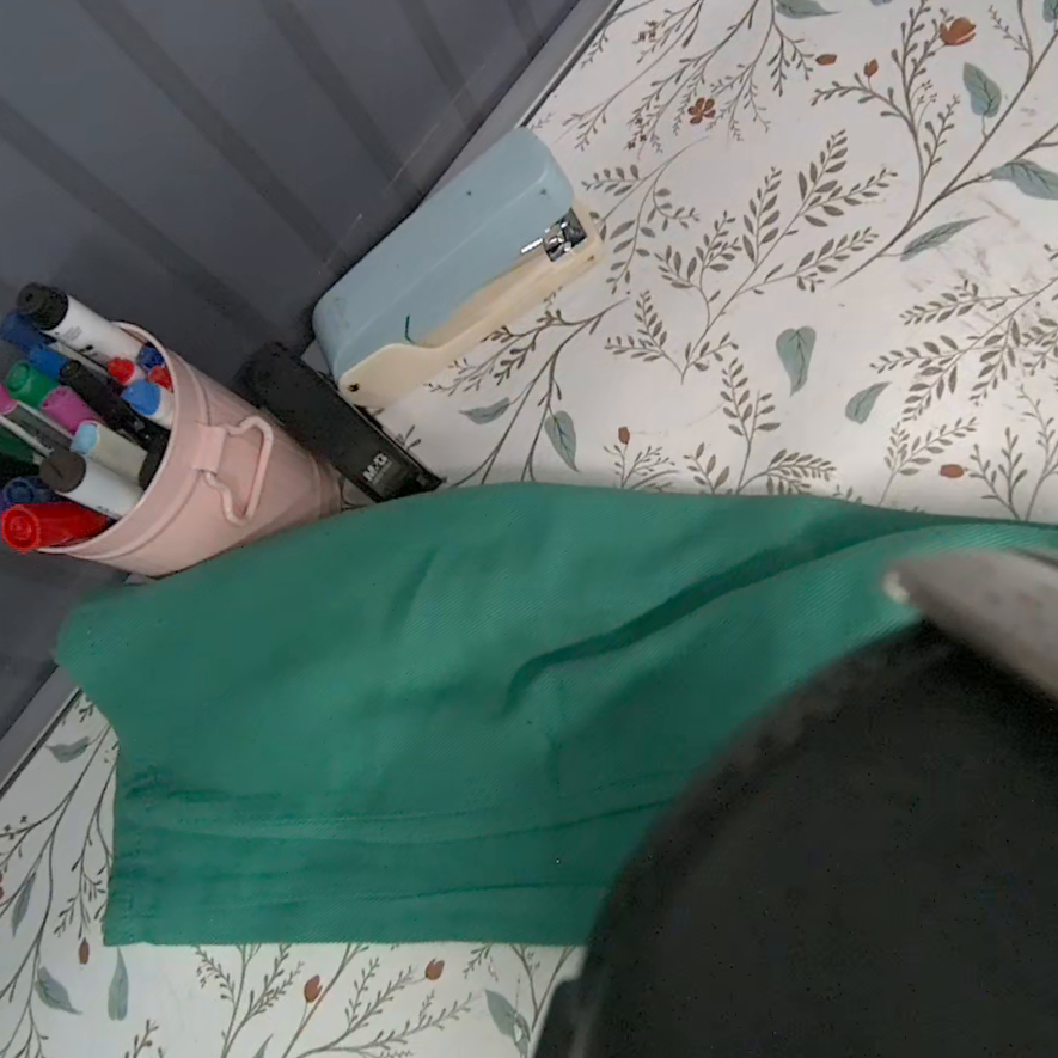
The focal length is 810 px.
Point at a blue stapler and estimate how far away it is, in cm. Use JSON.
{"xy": [499, 239], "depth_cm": 37.7}
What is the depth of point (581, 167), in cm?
43.3
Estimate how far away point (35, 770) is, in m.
0.434
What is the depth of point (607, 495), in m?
0.360
